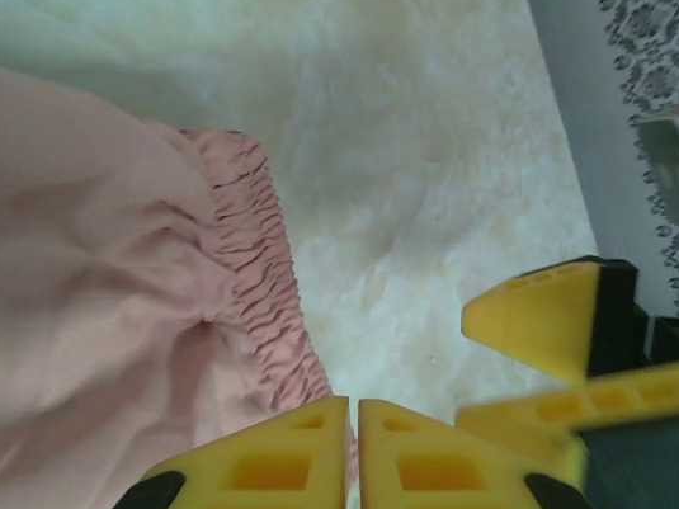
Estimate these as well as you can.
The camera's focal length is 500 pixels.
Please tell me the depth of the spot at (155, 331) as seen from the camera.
Around 15.7 centimetres.
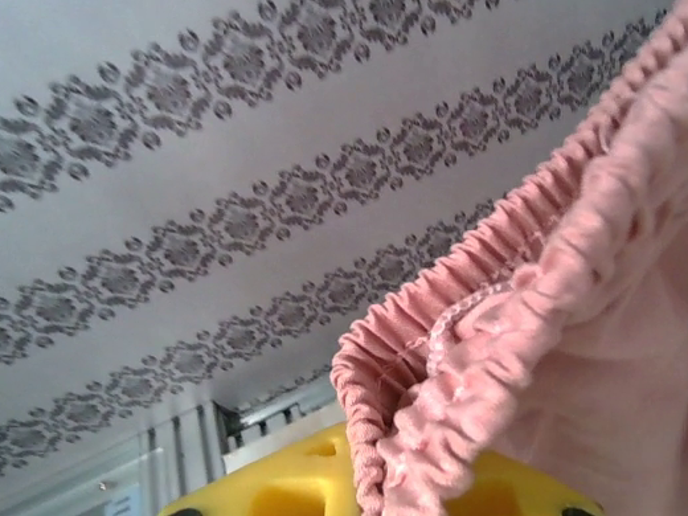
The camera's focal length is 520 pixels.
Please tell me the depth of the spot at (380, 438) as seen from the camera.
Around 7.8 centimetres.
